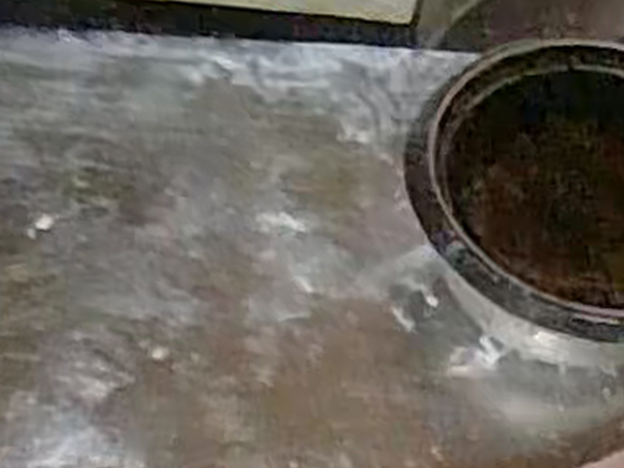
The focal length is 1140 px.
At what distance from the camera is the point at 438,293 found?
63.1cm

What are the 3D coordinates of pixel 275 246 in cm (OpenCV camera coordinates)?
(-2.1, 0.8, 65.4)

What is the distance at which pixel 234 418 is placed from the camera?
590 millimetres

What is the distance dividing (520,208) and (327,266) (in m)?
0.117

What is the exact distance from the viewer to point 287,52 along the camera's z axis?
74.2 cm

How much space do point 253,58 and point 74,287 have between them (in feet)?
0.655

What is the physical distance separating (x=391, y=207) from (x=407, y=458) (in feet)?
0.515

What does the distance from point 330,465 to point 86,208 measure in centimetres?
21.5

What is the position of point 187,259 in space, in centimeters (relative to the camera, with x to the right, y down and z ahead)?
(-7.0, 1.5, 64.8)

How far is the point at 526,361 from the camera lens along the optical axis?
60.9 centimetres

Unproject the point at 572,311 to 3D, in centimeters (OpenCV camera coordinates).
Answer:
(12.2, 3.6, 52.6)

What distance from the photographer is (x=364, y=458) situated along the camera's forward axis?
1.893 ft

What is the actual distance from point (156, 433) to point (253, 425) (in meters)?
0.050

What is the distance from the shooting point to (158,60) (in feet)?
2.410

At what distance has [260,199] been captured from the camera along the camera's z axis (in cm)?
67.2

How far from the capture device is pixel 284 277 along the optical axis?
0.643 meters

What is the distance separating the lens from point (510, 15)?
1.137m

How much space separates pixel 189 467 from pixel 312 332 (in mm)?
103
